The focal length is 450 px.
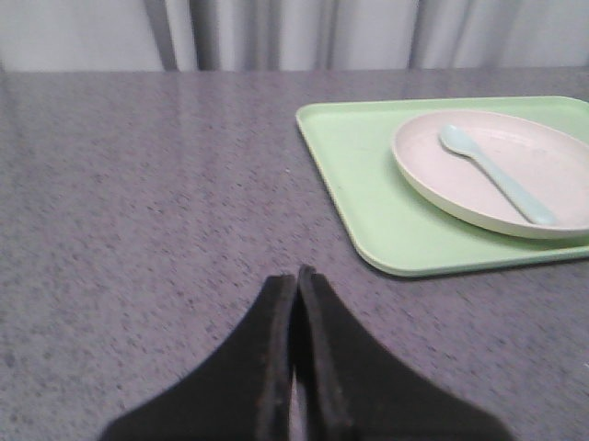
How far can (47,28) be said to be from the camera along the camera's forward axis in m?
0.55

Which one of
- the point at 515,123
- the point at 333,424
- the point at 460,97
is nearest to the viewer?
the point at 333,424

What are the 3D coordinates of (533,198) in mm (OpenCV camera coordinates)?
(201, -1, 384)

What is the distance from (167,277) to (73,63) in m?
0.41

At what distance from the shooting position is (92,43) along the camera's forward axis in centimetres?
57.0

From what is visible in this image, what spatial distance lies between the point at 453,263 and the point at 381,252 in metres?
0.05

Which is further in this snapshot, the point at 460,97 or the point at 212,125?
the point at 460,97

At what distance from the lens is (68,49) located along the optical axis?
0.57m

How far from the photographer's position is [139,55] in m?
0.59

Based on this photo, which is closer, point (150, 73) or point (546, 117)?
point (546, 117)

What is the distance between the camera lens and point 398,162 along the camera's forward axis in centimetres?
38.8

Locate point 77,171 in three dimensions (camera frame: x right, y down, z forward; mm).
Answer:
(-194, -26, 406)

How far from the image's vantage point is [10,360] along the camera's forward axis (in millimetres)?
252

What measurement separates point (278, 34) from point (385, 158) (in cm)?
28.4

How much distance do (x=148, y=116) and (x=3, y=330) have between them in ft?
0.95

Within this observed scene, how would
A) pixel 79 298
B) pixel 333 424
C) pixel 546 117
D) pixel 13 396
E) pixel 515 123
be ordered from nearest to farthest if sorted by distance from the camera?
pixel 333 424, pixel 13 396, pixel 79 298, pixel 515 123, pixel 546 117

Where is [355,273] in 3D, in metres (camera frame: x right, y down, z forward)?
(0.043, 0.052, 0.321)

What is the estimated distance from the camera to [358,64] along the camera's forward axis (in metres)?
0.67

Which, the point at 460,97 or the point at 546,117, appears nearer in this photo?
the point at 546,117

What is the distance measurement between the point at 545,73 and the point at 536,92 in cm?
8.5

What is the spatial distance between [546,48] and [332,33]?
34.7cm

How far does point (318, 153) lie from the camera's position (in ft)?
1.48

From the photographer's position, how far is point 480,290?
0.31m
